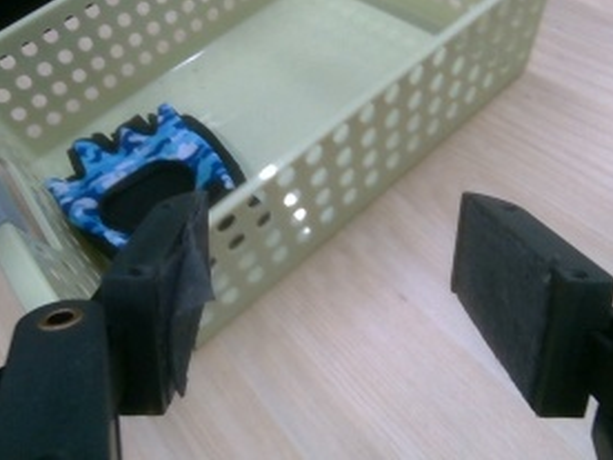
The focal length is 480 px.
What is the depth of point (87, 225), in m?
0.242
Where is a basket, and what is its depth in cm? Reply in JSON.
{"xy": [329, 38], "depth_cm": 34.2}
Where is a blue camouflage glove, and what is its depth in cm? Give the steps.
Position in the image: (163, 158)
Endpoints: (65, 212), (213, 135)
Apparent size = √((213 − 65)² + (212 − 135)²) = 167 px
Physical size ≈ 9.1 cm
Depth = focal length × physical size ÷ apparent size = 480 × 9.1 ÷ 167 = 26.2 cm
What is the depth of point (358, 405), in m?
0.202
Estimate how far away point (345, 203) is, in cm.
23.7
